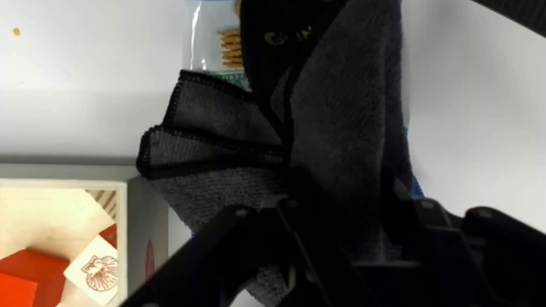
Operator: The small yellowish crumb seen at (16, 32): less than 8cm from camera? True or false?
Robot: false
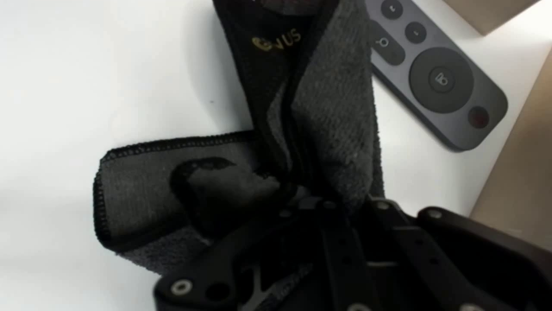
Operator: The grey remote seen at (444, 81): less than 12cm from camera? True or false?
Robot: false
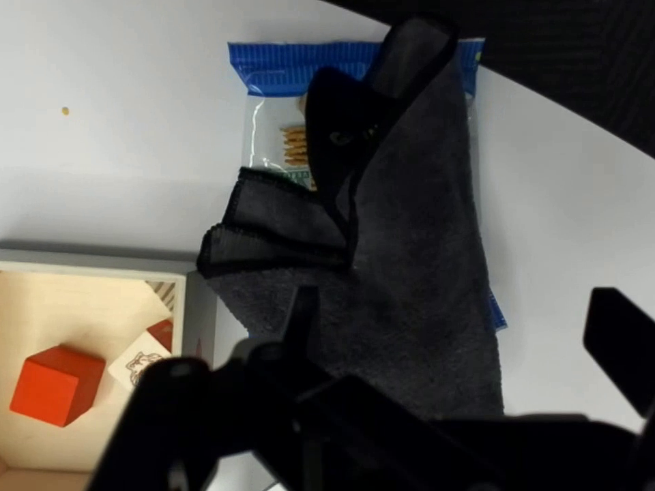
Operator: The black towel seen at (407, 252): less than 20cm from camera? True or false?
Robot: false
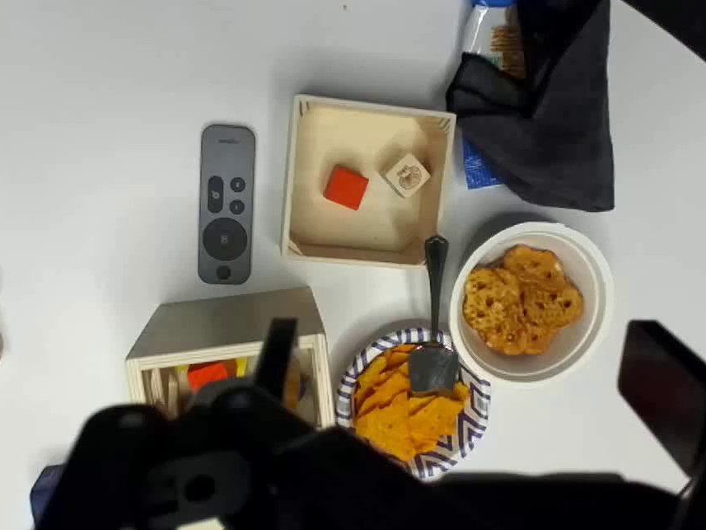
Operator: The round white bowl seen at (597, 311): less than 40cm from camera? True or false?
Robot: false
